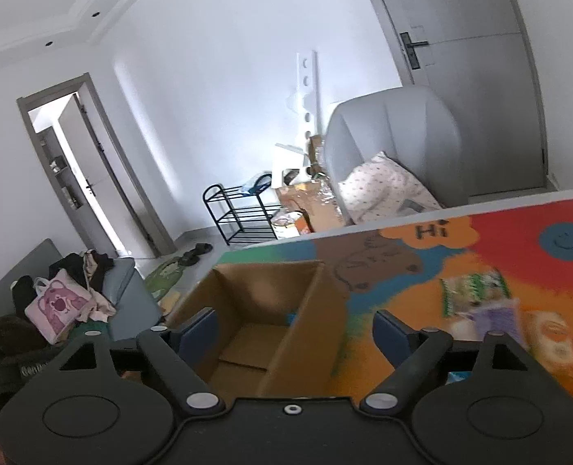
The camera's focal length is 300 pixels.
From the viewpoint of this photo, the point at <314, 148> is 1.8 m away.
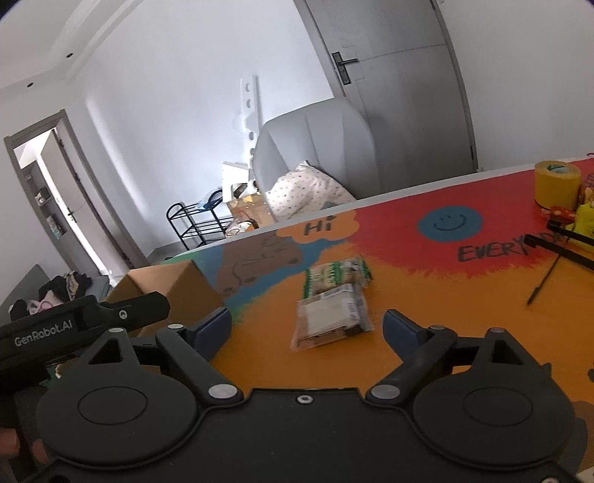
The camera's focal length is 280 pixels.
From the viewpoint of this photo, the point at <377, 255> is 0.4 m away.
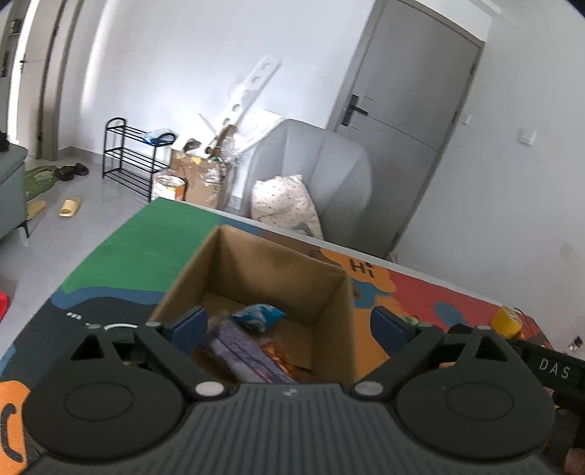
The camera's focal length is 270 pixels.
From the viewpoint of this photo, the point at <352, 54> is 1.5 m away.
